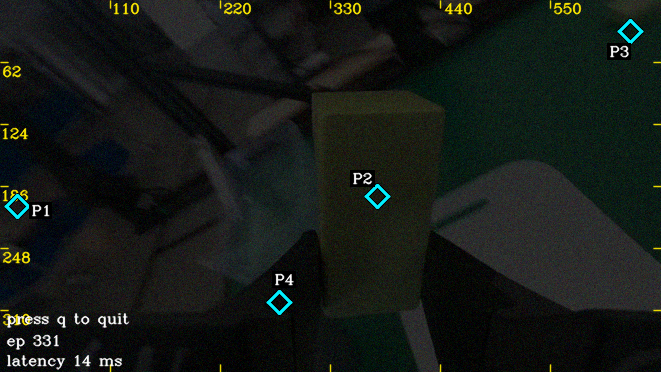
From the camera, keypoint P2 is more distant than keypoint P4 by 0.025 meters.
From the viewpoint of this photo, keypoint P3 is 0.349 meters away.
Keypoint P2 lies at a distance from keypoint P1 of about 3.670 meters.
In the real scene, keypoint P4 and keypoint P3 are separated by 0.469 meters, point to point.
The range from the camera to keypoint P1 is 2.709 meters.
